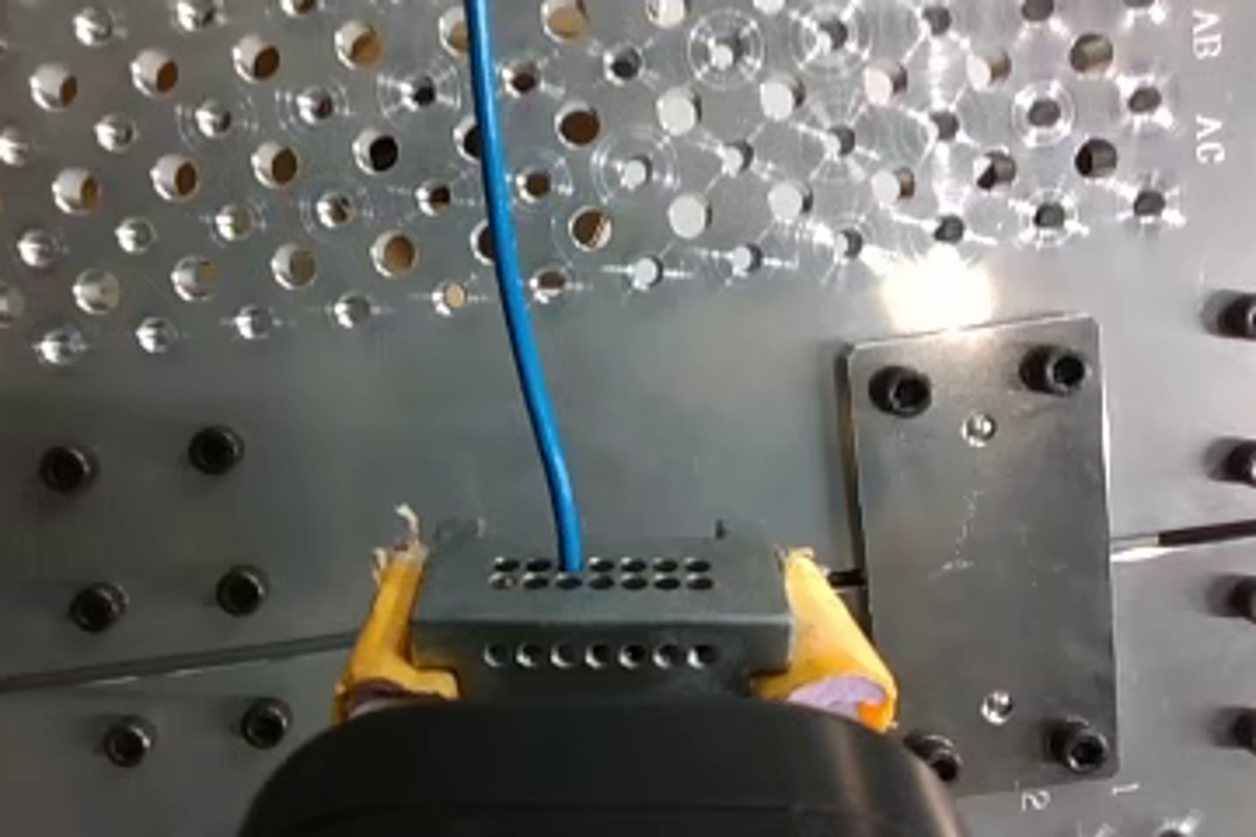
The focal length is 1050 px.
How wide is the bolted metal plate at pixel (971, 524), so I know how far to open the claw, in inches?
2.0 in
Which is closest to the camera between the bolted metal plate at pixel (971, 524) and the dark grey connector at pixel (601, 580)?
the dark grey connector
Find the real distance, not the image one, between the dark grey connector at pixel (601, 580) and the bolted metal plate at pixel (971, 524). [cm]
12.7 cm
